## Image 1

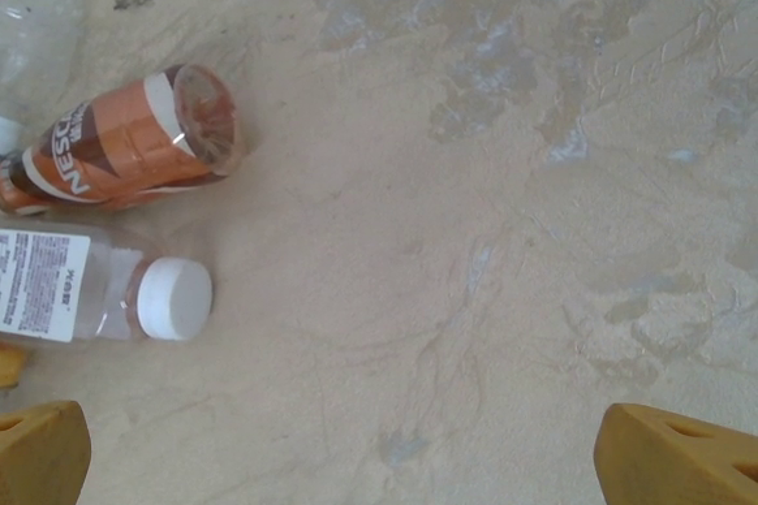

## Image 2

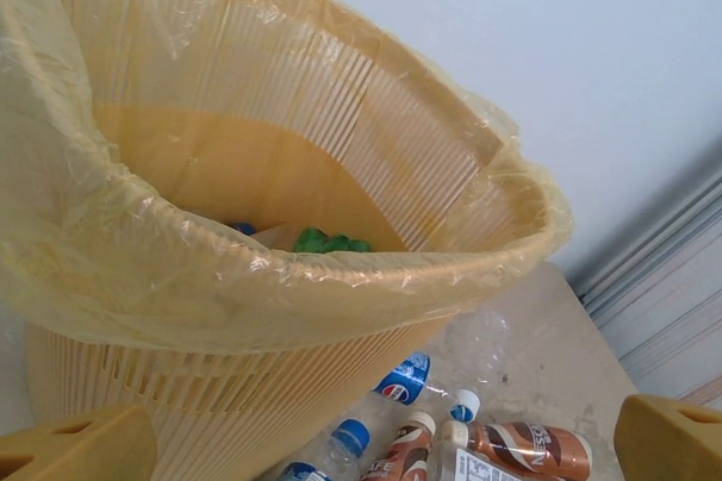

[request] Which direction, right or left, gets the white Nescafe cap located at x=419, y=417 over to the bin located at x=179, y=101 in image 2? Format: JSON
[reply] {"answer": "left"}
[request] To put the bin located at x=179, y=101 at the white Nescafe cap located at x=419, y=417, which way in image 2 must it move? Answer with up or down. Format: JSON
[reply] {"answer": "down"}
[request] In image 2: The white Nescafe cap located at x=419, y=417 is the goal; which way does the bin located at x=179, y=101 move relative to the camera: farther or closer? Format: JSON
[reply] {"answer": "farther"}
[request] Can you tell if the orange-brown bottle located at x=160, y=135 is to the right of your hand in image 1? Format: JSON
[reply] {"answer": false}
